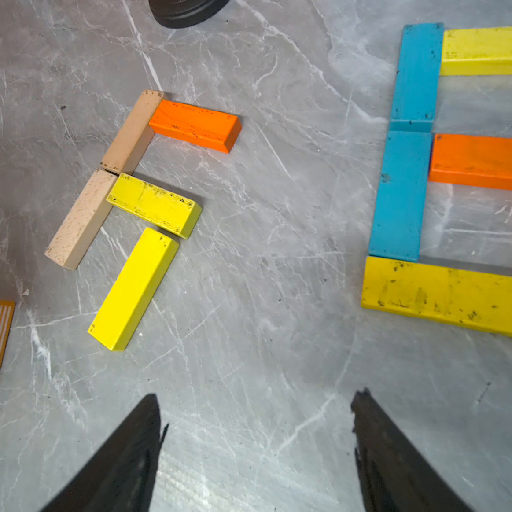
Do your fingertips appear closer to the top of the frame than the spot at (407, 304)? No.
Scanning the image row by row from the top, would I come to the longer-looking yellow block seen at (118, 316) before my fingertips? Yes.
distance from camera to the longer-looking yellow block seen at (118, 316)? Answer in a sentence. Its depth is about 9 inches.
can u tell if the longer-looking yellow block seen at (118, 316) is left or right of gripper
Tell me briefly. The longer-looking yellow block seen at (118, 316)? left.
